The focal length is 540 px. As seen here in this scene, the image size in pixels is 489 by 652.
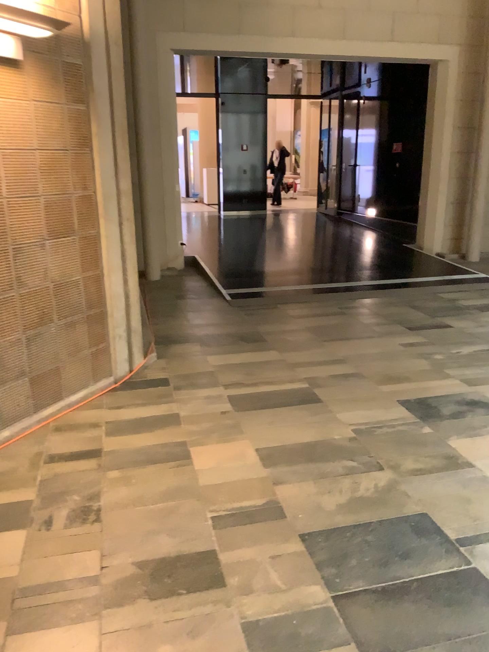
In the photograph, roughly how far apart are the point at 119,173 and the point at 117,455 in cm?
191

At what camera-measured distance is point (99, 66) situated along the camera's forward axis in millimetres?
3334

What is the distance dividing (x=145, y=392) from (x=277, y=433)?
1.05 metres

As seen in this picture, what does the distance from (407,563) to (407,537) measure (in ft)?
0.51

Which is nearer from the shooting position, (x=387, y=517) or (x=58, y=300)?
(x=387, y=517)

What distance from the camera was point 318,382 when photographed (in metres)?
3.84

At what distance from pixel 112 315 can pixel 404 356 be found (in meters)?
2.28

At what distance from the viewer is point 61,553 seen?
217 cm

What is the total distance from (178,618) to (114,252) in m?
2.51

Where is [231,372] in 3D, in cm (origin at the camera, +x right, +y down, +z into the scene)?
(-10, 36, 404)

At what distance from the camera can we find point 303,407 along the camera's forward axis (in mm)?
3449

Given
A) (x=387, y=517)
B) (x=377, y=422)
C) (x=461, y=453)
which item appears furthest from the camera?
(x=377, y=422)

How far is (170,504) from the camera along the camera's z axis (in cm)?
247

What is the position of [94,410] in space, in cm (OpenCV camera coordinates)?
(-95, 54, 342)

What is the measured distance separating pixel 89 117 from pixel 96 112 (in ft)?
0.21

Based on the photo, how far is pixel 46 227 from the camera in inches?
122

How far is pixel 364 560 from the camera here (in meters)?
2.10

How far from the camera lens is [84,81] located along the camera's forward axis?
3303mm

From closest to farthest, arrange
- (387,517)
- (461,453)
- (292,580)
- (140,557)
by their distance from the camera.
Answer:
(292,580) < (140,557) < (387,517) < (461,453)

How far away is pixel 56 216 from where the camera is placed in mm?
3180

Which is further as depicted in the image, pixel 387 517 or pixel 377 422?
pixel 377 422

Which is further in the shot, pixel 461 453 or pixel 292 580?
pixel 461 453

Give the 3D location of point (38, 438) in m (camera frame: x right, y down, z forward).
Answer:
(-1.18, 0.65, 3.08)
